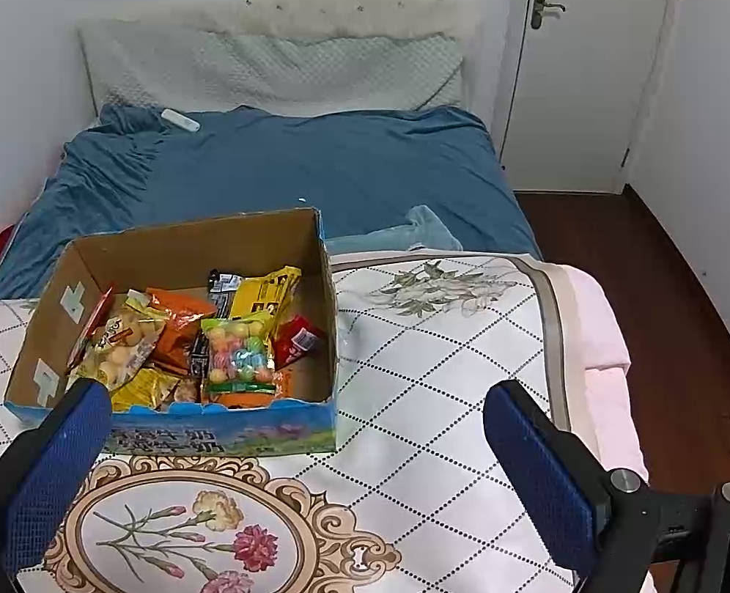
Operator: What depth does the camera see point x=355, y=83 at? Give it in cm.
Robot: The camera's distance to point x=355, y=83 comes out to 155.2 centimeters.
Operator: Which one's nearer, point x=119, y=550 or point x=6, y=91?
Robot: In the depth comparison of point x=119, y=550 and point x=6, y=91, the closer one is point x=119, y=550.
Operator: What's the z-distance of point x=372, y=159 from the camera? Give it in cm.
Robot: The camera is separated from point x=372, y=159 by 140.6 centimeters.
